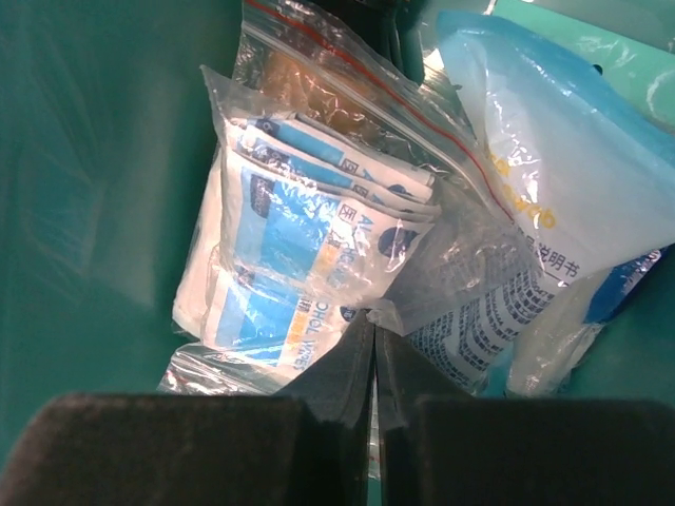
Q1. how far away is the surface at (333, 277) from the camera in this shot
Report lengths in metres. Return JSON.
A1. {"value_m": 0.135}

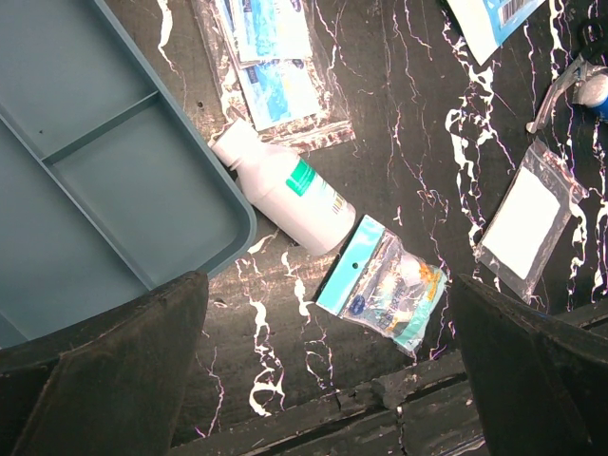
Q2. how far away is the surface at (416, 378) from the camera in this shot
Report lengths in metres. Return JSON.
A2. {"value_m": 0.357}

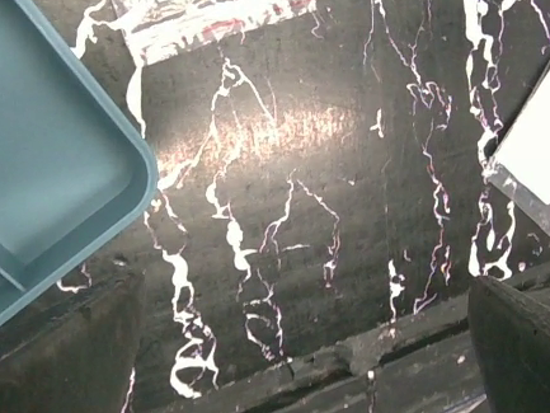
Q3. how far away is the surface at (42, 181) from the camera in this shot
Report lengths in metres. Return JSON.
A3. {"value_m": 0.249}

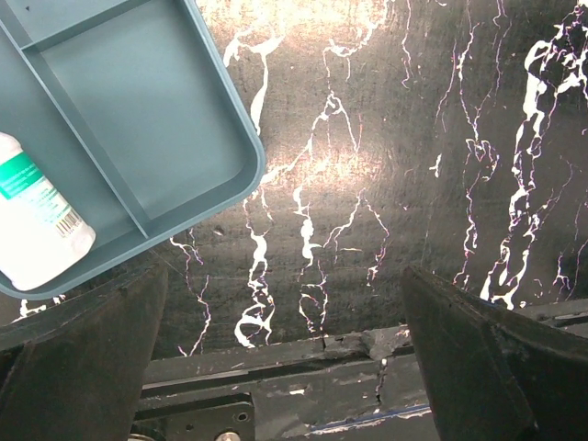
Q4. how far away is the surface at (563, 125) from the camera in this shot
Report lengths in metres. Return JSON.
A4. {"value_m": 0.295}

